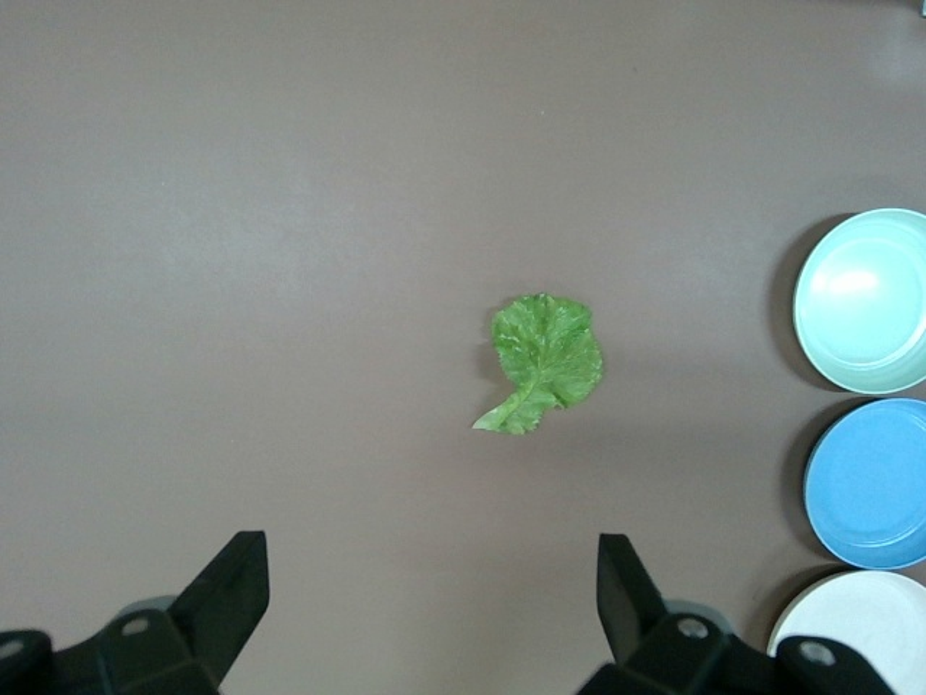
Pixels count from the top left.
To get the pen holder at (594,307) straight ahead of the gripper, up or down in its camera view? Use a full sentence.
I'd need a view that shows the pen holder, and this one doesn't.
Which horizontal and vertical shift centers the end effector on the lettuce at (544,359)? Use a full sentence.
The in-plane displacement between the gripper axis and the lettuce at (544,359) amounts to 3.6 in to the right and 0.7 in up.
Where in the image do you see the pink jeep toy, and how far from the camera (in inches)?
I can't find the pink jeep toy in this picture.
